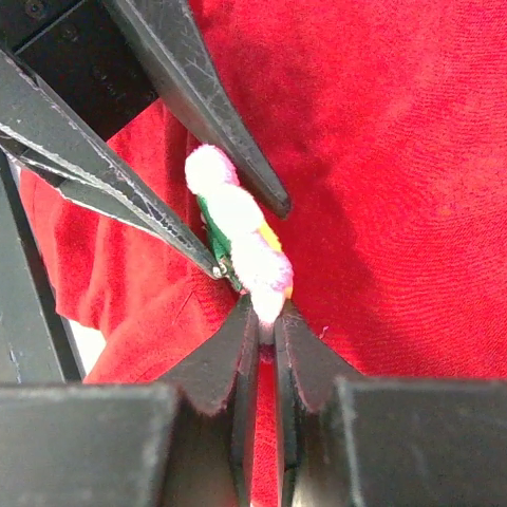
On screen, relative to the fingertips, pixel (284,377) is lower.
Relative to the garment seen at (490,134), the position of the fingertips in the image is lower.
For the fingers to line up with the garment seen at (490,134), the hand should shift 0.071 m to the right.
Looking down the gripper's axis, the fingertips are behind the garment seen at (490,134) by 0.039 m.
